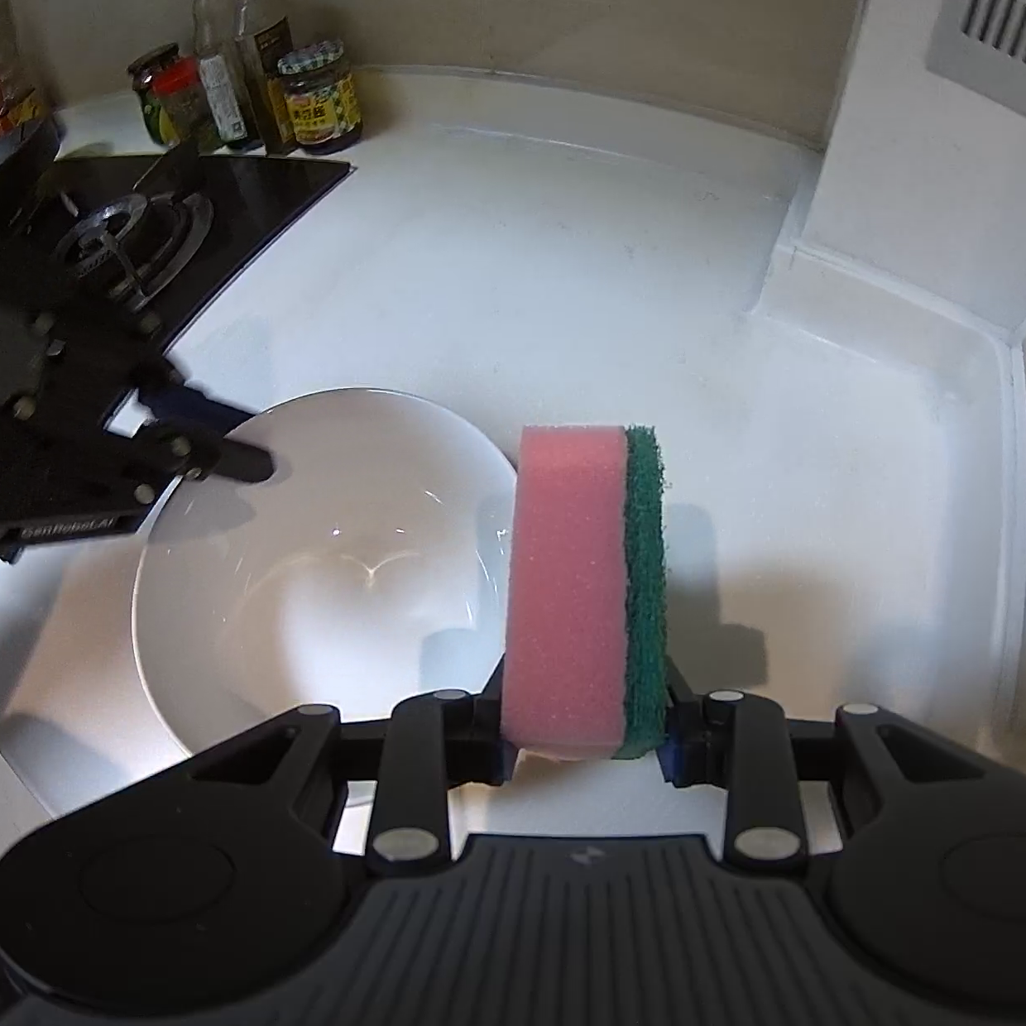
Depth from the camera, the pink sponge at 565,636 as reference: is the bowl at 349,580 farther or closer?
Farther.
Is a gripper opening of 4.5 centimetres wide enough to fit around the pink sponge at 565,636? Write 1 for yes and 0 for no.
1
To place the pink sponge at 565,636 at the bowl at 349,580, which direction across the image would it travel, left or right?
Left.
